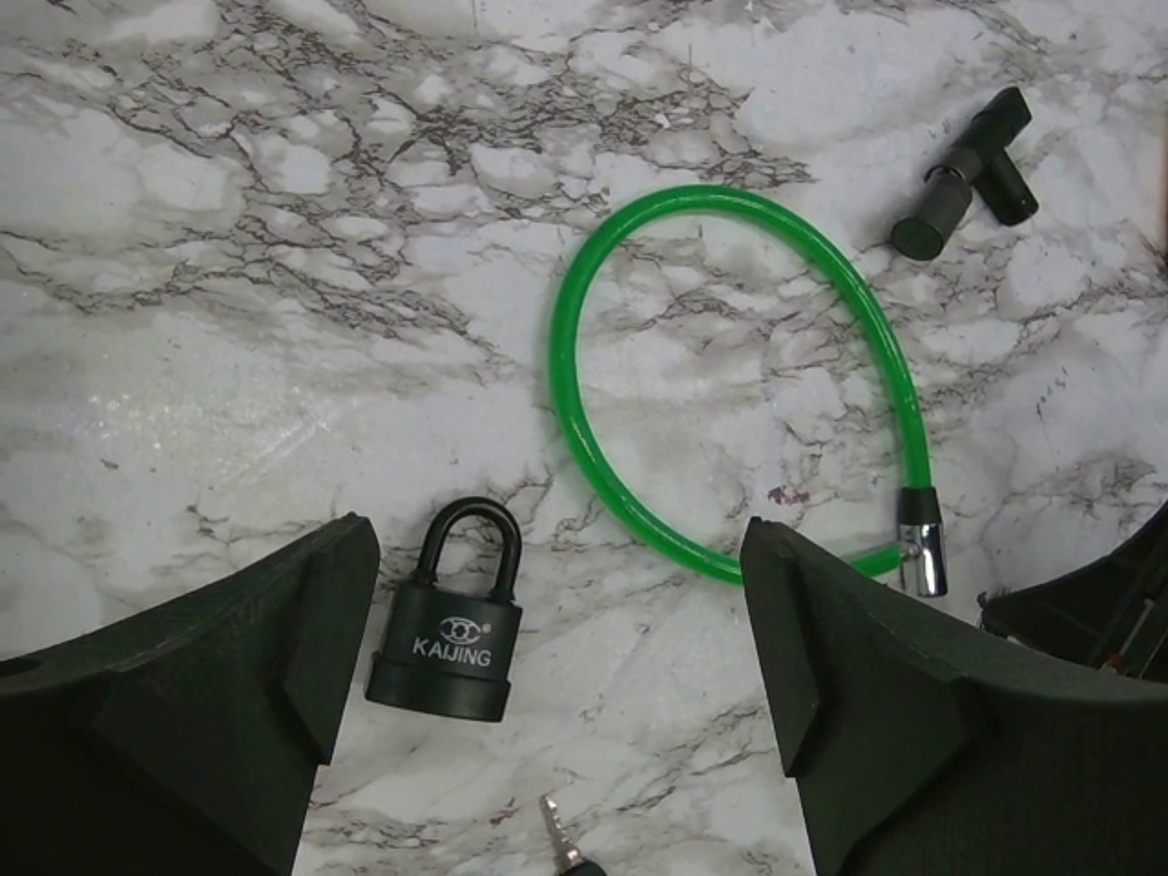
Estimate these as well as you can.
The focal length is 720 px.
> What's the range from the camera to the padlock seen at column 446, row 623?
~0.286 m
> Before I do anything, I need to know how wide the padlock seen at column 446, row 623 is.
~0.053 m
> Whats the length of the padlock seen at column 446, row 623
~0.089 m
